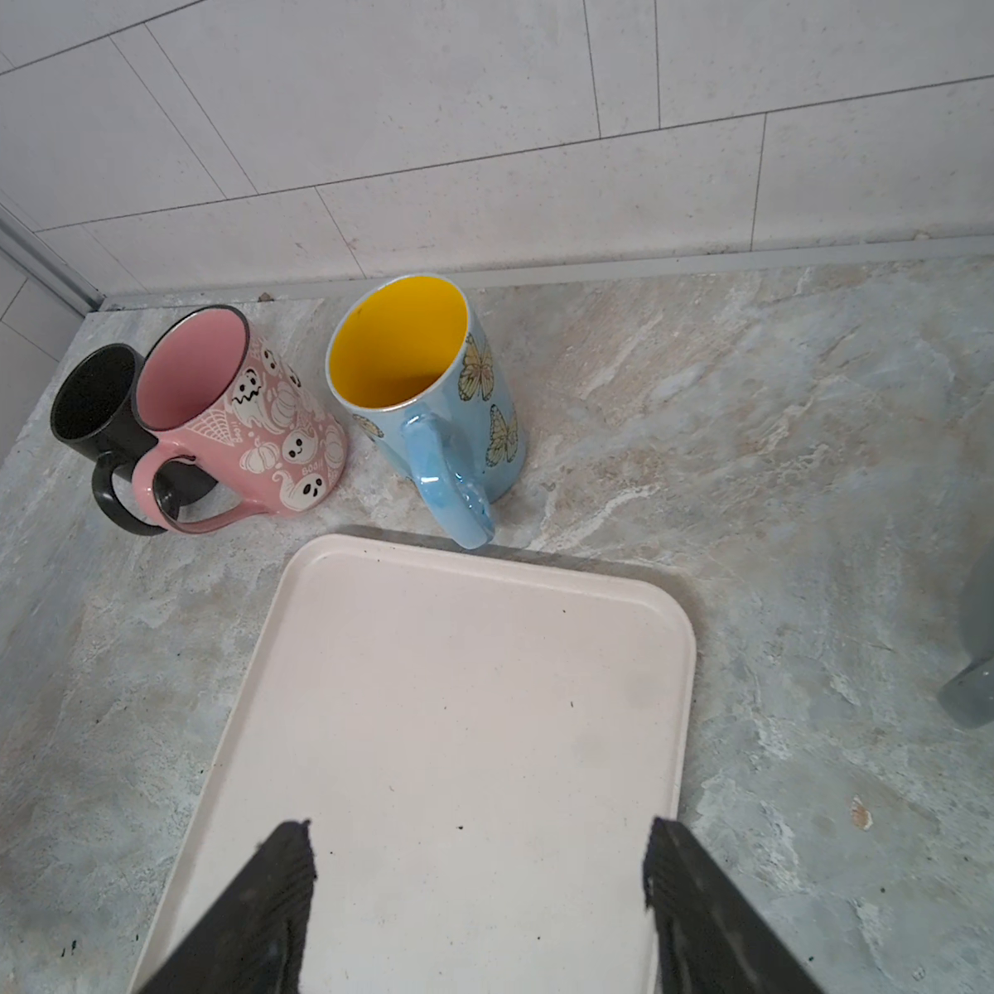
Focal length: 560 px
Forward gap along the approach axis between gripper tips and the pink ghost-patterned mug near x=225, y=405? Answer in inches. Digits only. 10.2
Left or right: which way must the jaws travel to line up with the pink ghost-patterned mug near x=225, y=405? left
